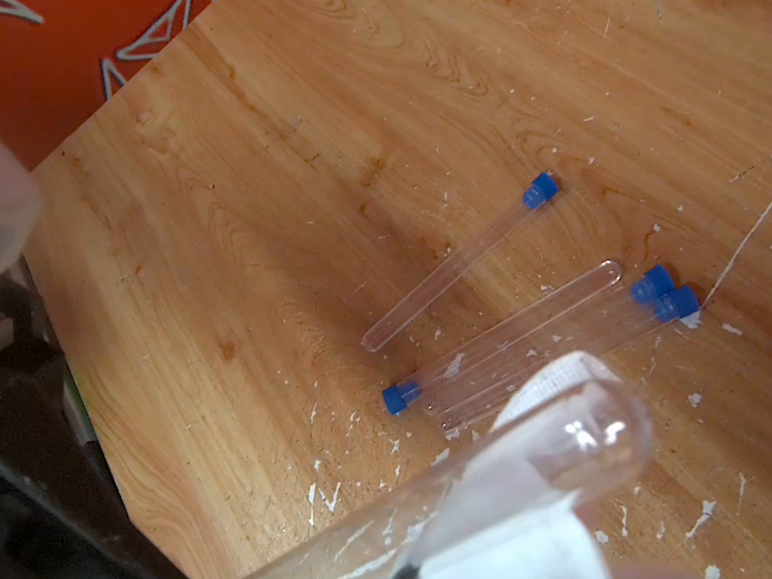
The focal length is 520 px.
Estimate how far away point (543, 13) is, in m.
0.415
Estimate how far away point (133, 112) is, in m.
0.533
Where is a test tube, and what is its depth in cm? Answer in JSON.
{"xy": [539, 193], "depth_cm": 34.2}
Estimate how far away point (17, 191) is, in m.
0.086
